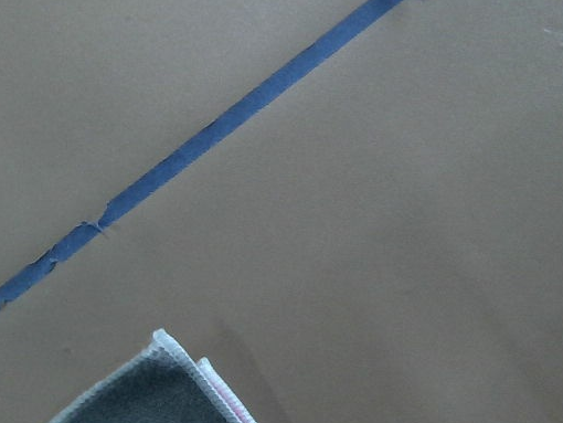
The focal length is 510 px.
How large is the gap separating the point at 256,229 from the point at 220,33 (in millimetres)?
98

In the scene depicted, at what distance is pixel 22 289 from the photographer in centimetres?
25.9

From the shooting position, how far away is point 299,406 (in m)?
0.237

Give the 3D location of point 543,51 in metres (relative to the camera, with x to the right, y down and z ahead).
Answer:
(0.115, -0.070, 0.229)

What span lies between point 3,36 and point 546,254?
28.9cm

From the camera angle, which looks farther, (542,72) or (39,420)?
(39,420)

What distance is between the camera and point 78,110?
0.260 m

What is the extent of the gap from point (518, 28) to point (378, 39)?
0.061m

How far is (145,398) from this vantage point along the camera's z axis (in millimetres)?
241

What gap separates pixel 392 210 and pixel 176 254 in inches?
4.15

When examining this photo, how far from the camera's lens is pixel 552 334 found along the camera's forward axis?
22.3cm

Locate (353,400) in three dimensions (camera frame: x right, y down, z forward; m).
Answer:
(0.033, 0.086, 0.233)

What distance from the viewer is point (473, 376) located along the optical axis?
0.227 meters

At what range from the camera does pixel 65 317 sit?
0.255 metres

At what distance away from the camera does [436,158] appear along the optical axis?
0.765 ft

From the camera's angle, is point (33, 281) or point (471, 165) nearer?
point (471, 165)

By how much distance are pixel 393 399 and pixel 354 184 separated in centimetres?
9.8

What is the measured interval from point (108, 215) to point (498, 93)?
0.193 metres

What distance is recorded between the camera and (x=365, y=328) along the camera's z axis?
23.4 cm

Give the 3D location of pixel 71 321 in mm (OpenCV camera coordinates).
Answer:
(-107, 56, 255)

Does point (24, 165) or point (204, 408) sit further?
point (24, 165)
